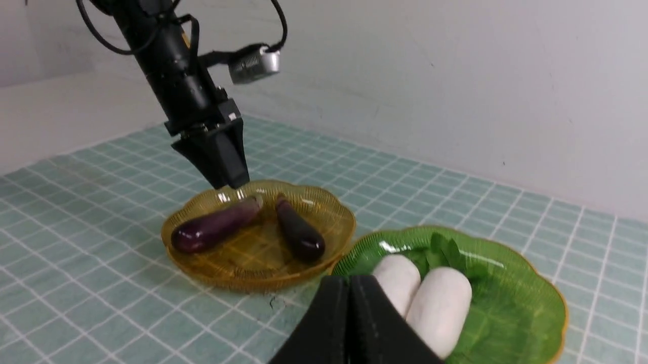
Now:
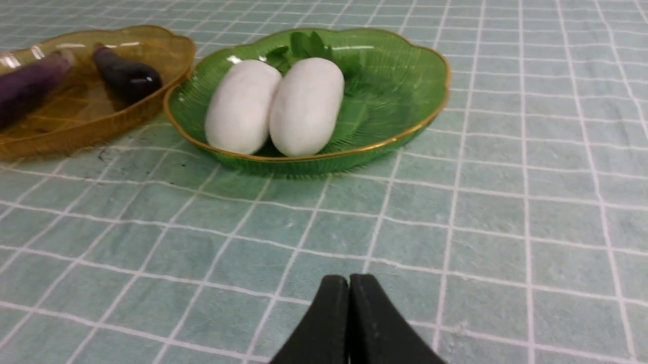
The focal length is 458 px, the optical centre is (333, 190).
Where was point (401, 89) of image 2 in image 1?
[522, 311]
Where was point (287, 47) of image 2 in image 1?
[428, 246]
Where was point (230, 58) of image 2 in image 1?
[381, 243]
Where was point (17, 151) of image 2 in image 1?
[216, 283]
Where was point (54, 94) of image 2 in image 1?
[242, 228]
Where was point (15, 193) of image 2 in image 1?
[208, 318]
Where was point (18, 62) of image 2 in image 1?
[225, 197]
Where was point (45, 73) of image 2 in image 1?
[243, 214]
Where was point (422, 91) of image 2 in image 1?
[540, 322]
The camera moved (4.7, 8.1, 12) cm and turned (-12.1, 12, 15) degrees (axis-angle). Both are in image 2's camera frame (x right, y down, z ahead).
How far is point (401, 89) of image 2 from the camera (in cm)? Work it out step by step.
Same point in image 1: (522, 311)
Lens distortion: small
Corrected for the turn = (522, 311) rotated by (12.1, -12, -15) degrees = (425, 172)
Parallax in y = 172 - 89 = 83 px
Pixels from centre = 172 - 190 = -18 px
Depth = (focal length × move down - pixels from centre × move ahead) / parallax = (458 × 8.1 - (-18) × 12) / 83 = (3709.8 - (-216)) / 83 = 3925.8 / 83 = 47.3 cm
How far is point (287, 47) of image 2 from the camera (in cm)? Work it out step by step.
Same point in image 1: (428, 246)
Lens distortion: small
Corrected for the turn = (428, 246) rotated by (12.1, -12, -15) degrees = (330, 136)
Parallax in y = 136 - 47 = 89 px
Pixels from centre = 136 - 190 = -54 px
Depth = (focal length × move down - pixels from centre × move ahead) / parallax = (458 × 8.1 - (-54) × 12) / 89 = (3709.8 - (-648)) / 89 = 4357.8 / 89 = 49.0 cm
